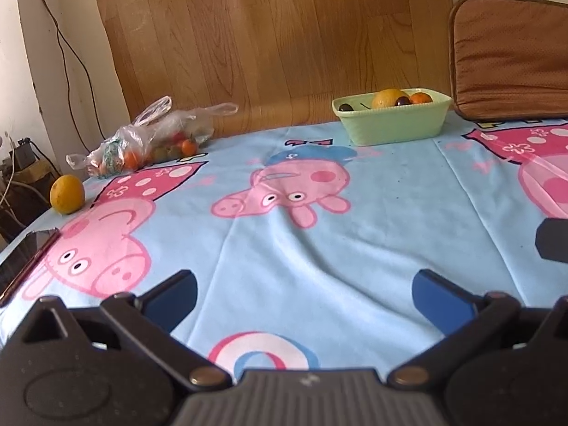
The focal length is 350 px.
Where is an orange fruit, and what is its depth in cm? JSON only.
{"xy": [386, 97], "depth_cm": 50.7}
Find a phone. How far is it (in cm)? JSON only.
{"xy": [25, 262], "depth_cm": 33.2}
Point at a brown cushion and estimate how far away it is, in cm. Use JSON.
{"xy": [522, 57], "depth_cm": 56.4}
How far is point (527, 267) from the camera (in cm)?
21.5
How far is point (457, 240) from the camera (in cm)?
26.0
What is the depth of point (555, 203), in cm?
26.8
